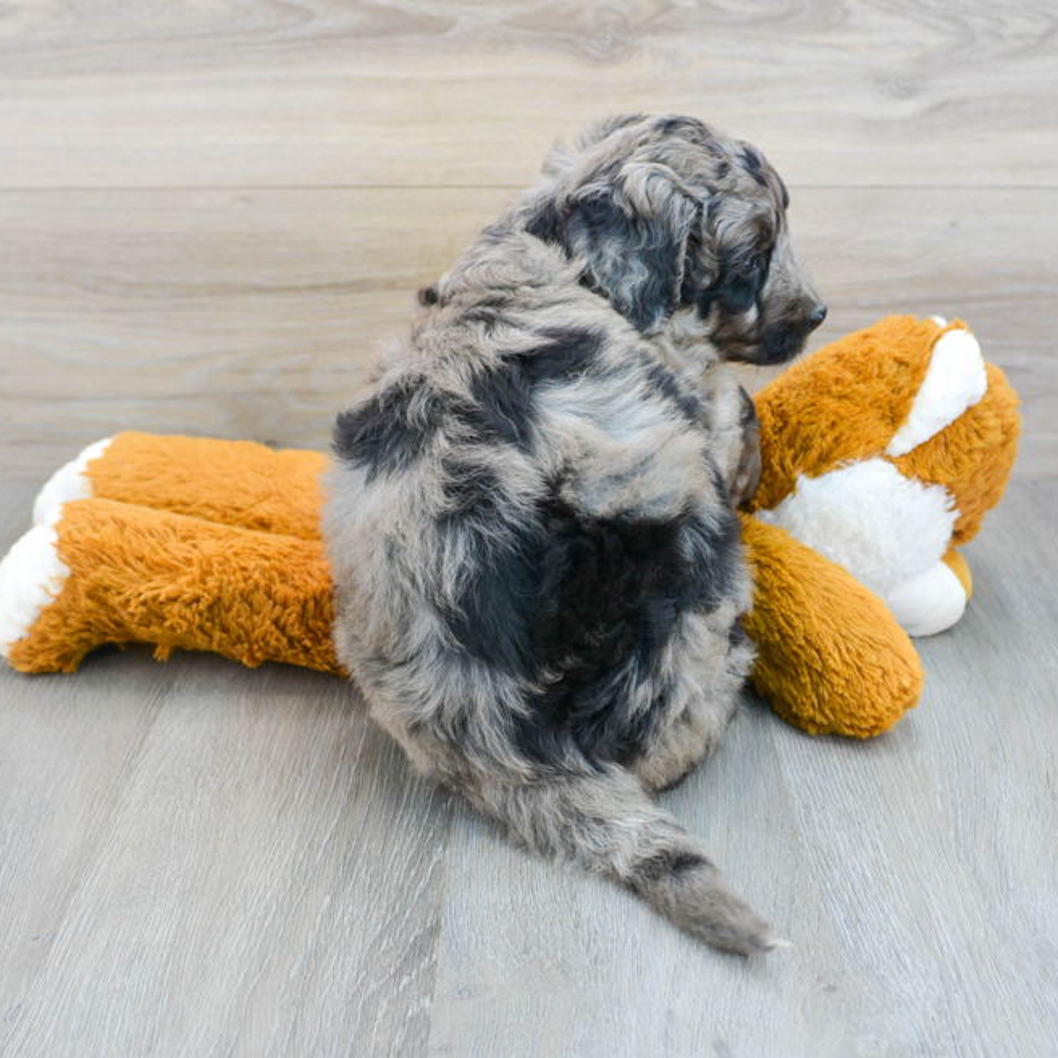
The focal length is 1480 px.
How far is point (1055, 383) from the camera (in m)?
0.884
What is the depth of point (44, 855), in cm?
58.9
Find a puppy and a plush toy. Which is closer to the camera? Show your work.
Puppy: pixel (575, 503), depth ≈ 54.7 cm
Plush toy: pixel (810, 535), depth ≈ 67.4 cm
Depths: 54.7 < 67.4
Closer: puppy
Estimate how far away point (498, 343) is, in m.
0.560
